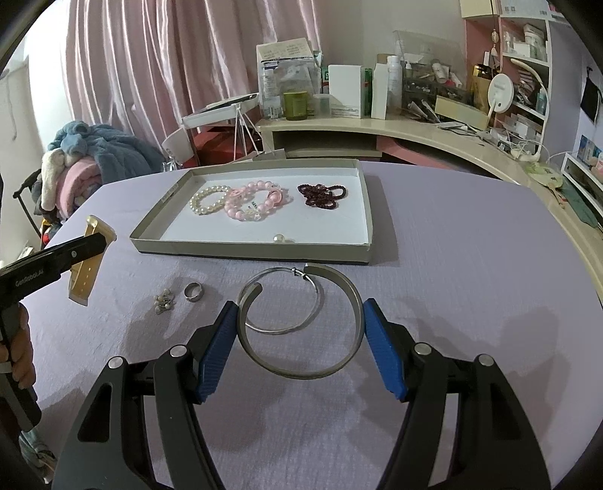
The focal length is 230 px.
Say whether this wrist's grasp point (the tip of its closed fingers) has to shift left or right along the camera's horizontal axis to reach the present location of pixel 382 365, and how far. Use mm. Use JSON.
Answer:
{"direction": "right", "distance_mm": 31}

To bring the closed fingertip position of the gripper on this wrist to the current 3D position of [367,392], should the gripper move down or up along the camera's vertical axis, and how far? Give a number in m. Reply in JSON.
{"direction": "down", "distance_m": 0.069}

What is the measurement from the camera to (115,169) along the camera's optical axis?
0.767 m

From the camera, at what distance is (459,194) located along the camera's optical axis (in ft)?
0.991

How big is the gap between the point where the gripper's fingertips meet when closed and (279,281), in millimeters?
91

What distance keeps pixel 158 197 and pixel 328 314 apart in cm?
38.3

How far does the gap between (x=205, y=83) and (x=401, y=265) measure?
45.22 inches

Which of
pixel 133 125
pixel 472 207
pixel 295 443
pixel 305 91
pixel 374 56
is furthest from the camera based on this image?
pixel 133 125

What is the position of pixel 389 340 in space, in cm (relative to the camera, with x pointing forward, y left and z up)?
(7.9, -3.4, -3.7)

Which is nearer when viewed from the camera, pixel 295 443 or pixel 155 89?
pixel 295 443

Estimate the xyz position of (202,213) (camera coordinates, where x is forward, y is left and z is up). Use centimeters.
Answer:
(30.9, 14.1, 4.5)

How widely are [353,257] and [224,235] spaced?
155 mm

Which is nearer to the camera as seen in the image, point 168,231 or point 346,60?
point 168,231

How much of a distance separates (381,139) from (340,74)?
9.91 inches

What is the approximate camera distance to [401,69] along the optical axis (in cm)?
65.4

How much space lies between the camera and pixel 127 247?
11.04 inches

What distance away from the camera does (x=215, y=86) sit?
0.866 metres

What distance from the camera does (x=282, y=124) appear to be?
65.3cm

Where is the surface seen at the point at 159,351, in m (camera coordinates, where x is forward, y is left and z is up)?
(0.167, 0.128, -0.097)

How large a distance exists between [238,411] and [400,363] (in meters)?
0.130

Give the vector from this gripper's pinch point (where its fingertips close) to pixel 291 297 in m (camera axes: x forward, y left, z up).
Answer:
(0.075, 0.009, -0.010)

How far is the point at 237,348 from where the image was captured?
17.0 cm

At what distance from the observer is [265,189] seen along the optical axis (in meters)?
0.340

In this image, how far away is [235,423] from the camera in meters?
0.125

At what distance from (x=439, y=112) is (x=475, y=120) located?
14.8cm

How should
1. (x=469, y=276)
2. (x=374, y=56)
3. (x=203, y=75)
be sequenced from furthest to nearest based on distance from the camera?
1. (x=203, y=75)
2. (x=374, y=56)
3. (x=469, y=276)

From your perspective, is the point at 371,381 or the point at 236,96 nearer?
the point at 371,381
